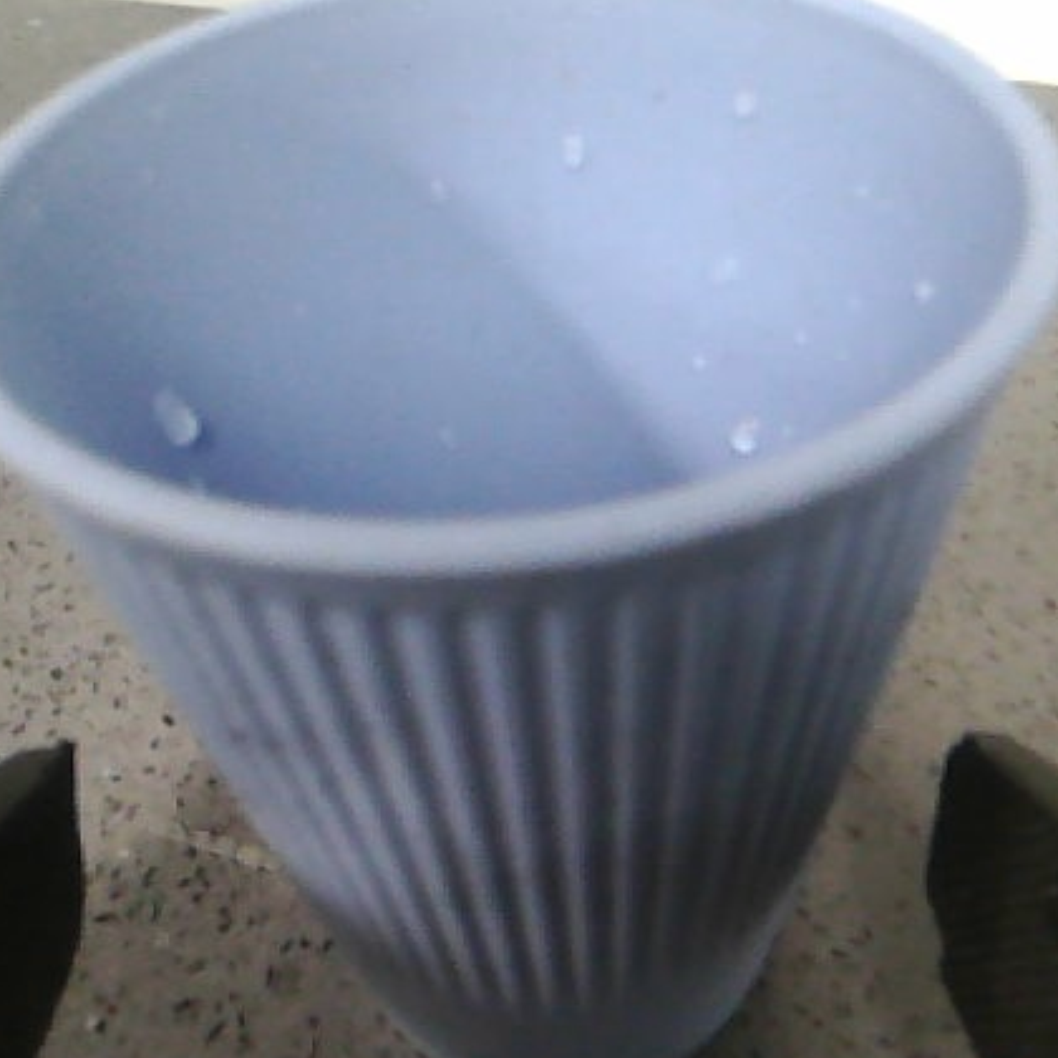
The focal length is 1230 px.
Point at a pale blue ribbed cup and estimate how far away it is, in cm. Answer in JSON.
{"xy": [492, 356], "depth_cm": 13.6}
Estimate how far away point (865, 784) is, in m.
0.175
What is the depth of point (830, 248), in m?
0.113
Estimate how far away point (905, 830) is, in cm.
16.9
